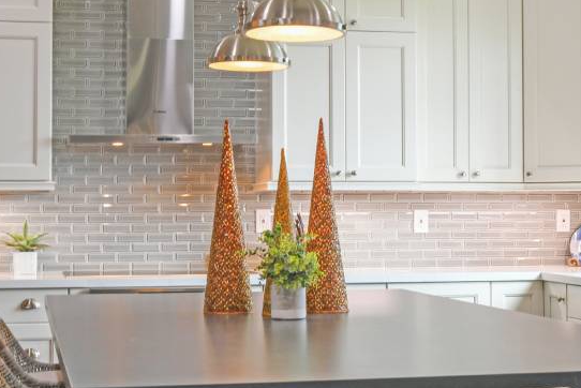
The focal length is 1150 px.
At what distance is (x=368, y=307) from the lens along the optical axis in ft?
11.8

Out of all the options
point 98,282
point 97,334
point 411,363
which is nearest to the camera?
point 411,363

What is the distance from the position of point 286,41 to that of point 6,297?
2283 mm

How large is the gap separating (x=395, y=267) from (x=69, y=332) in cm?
333

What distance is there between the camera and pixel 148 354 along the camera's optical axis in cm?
245

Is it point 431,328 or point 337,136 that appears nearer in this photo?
point 431,328

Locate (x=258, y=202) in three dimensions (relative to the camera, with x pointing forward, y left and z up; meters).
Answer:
(5.88, 0.16, -0.04)

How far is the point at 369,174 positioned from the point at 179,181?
97 cm

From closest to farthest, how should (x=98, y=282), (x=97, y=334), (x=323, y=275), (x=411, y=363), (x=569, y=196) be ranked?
(x=411, y=363), (x=97, y=334), (x=323, y=275), (x=98, y=282), (x=569, y=196)

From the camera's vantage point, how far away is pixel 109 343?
264 cm

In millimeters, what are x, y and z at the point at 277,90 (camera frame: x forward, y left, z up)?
(5473, 64, 493)

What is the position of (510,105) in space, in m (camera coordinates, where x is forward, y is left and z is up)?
(5.83, -1.12, 0.45)

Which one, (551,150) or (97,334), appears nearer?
(97,334)

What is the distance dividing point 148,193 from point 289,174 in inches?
31.5

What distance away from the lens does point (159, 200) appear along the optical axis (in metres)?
5.81

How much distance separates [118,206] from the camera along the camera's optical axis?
227 inches

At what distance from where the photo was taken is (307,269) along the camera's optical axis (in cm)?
316

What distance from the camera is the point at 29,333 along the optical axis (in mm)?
5141

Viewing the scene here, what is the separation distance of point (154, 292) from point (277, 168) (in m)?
0.80

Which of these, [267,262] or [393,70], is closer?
[267,262]

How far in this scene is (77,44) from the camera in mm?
5691

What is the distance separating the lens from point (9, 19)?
5.36 metres

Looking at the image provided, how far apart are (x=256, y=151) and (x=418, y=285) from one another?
1.08 metres
